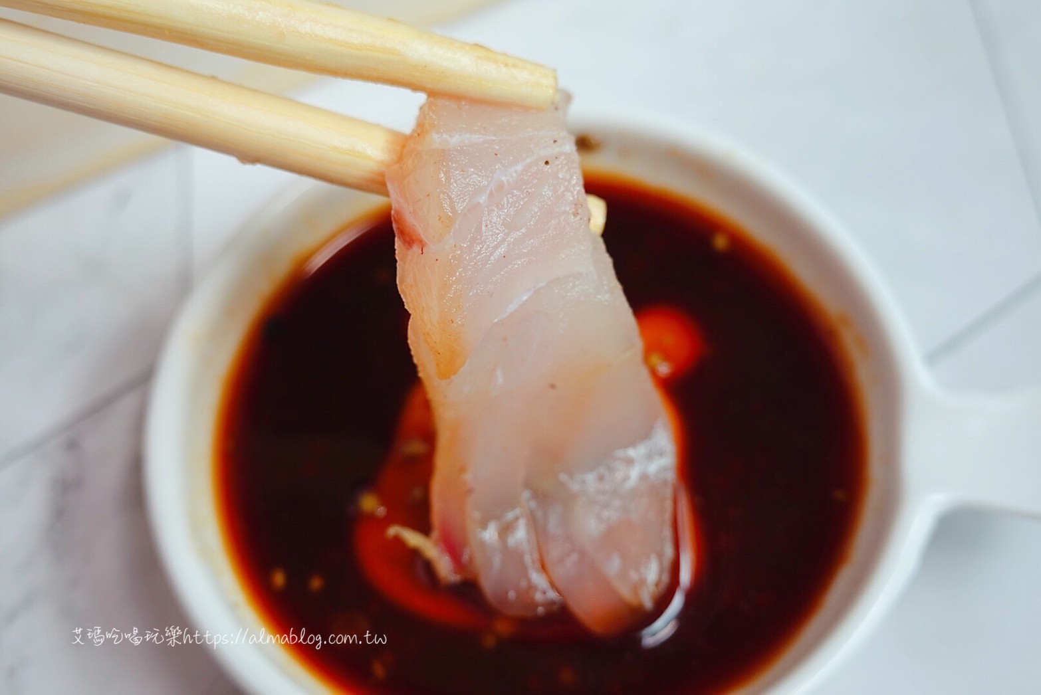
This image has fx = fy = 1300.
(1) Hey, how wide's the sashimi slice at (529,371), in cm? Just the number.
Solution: 2.2
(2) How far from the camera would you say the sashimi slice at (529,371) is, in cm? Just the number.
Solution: 12.9
